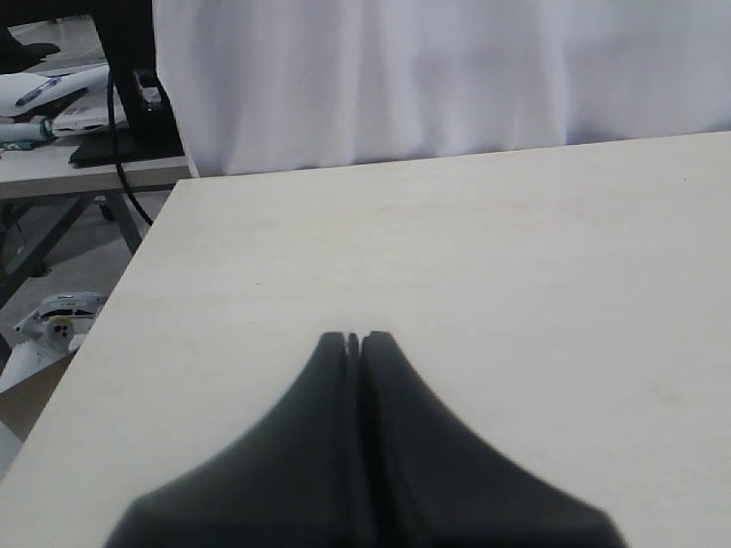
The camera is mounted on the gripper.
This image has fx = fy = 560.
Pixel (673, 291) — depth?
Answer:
42.8 cm
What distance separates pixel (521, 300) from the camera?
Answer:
43.2 cm
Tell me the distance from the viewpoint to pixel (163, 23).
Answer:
56.2 cm
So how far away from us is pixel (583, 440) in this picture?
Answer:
32.1 cm
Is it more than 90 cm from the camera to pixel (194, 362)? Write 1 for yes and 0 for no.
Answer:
0
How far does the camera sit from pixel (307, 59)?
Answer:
59.5 cm
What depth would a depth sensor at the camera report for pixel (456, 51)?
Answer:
60.5 cm
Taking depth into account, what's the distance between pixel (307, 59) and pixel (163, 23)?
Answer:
14.5 cm
